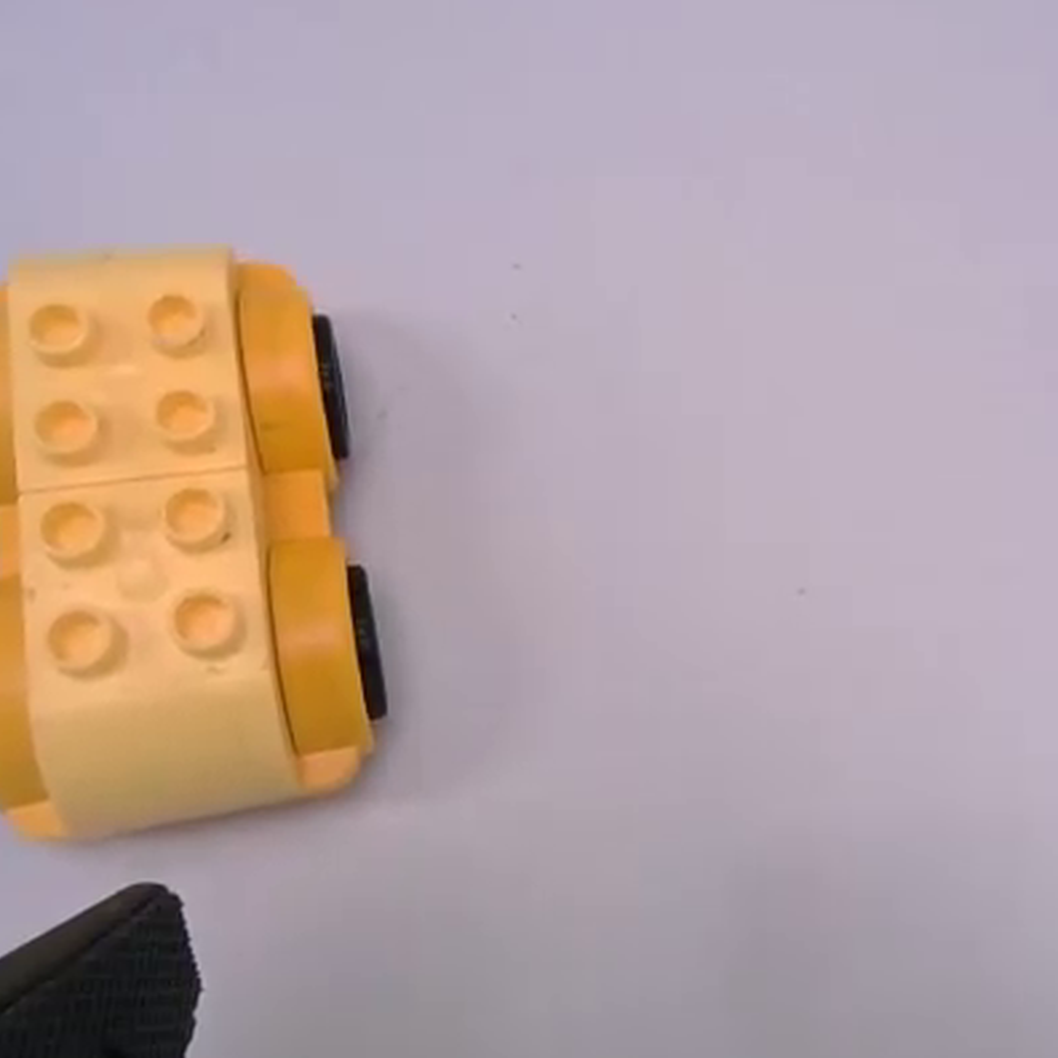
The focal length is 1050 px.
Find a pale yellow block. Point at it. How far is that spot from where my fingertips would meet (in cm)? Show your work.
Where the fingertips would meet: pixel (692, 939), depth: about 9.5 cm
Pale yellow block: pixel (156, 703), depth: about 14.6 cm
Forward = object depth - fingertip depth = 14.6 - 9.5 = 5.1 cm
Right of the fingertips: about -7.5 cm
Down from the fingertips: about -1.4 cm
Distance = sqrt(forward^2 + right^2 + down^2) = sqrt(5.1^2 + (-7.5)^2 + (-1.4)^2) = 9.2 cm
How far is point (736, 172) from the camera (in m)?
0.242
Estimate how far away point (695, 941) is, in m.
0.188
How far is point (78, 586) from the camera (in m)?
0.146
